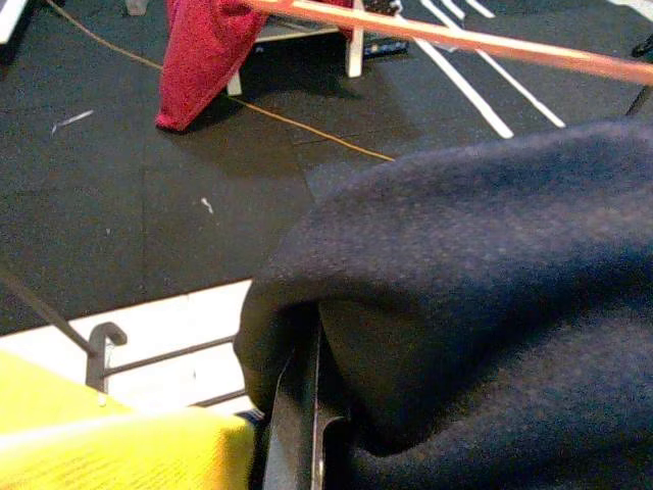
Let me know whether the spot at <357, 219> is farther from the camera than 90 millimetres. No.
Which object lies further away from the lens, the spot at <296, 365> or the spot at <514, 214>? The spot at <296, 365>.
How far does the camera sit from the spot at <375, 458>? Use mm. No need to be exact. 64 millimetres.
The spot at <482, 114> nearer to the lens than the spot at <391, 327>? No.
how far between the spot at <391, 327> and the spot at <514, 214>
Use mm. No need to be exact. 24 millimetres.
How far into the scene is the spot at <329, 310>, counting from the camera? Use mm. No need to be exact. 71 millimetres.
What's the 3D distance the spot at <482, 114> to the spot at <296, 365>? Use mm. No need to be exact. 1469 millimetres.
